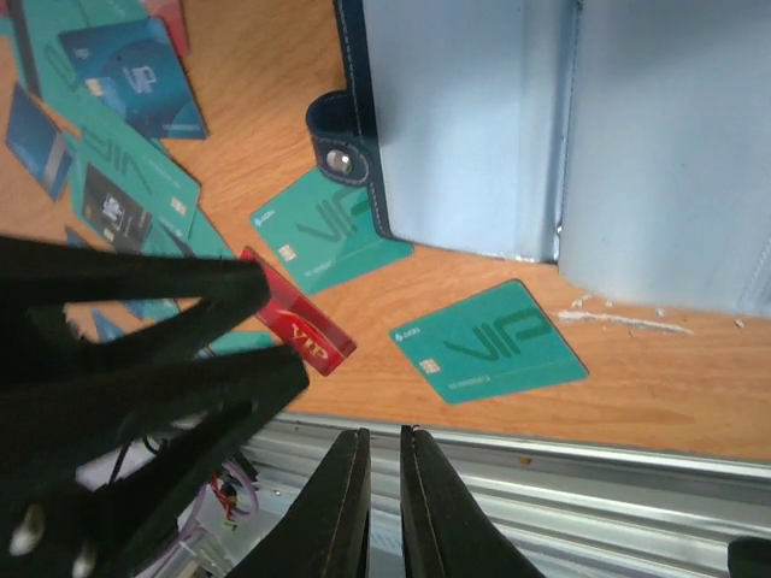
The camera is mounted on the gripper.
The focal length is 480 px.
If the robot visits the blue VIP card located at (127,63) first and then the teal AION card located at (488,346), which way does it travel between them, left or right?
Right.

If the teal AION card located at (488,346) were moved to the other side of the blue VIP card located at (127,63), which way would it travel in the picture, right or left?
Left.

